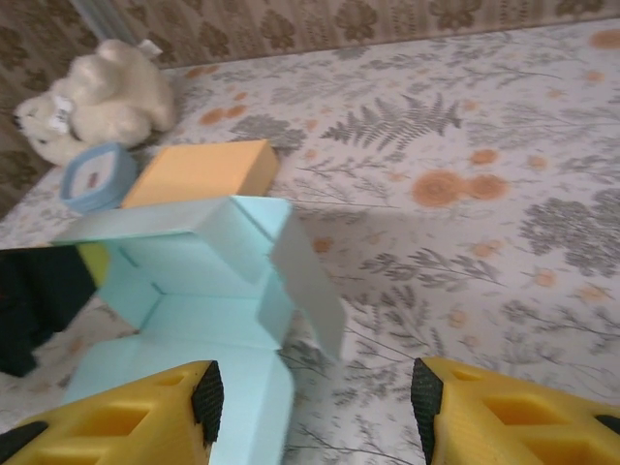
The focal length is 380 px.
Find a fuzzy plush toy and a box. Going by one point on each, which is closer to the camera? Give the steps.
Fuzzy plush toy: pixel (112, 97), depth ~ 50.4 cm
Box: pixel (199, 171), depth ~ 41.3 cm
Comparison: 41.3 < 50.4
Answer: box
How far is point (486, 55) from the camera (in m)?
0.449
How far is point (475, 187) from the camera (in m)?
0.338
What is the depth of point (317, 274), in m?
0.212
